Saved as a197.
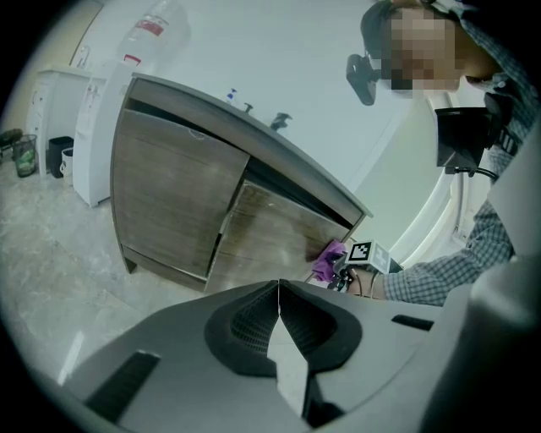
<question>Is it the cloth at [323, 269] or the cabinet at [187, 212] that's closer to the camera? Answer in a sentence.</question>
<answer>It looks like the cabinet is nearer.</answer>
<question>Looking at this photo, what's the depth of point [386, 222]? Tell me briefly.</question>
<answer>About 1280 mm.</answer>
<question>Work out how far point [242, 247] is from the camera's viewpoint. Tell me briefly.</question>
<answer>Looks like 331 mm.</answer>
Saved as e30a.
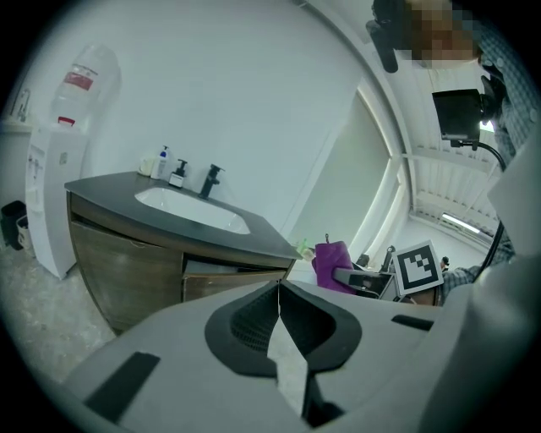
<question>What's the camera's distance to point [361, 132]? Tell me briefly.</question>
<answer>Roughly 1263 mm.</answer>
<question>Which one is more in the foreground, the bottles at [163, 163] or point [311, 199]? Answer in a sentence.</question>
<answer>Pretty sure it's the bottles at [163, 163].</answer>
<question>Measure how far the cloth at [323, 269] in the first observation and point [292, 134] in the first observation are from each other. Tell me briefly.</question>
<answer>approx 697 mm</answer>
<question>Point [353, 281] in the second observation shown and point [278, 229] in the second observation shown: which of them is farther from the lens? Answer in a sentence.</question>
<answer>The more distant is point [278, 229] in the second observation shown.</answer>
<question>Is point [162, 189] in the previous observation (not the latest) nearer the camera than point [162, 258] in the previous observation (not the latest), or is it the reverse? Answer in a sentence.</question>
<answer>Point [162, 189] in the previous observation (not the latest) is closest.</answer>
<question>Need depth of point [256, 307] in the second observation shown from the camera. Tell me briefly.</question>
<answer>Approximately 76 mm.</answer>
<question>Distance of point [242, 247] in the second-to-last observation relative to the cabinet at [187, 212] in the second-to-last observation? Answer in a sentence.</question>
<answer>That's roughly 175 mm.</answer>
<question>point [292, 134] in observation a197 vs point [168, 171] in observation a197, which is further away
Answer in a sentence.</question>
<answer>That's point [292, 134] in observation a197.</answer>
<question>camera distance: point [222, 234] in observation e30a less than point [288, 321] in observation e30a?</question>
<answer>no</answer>
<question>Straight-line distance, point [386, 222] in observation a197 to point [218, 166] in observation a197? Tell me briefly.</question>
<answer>Estimated: 1814 mm.</answer>
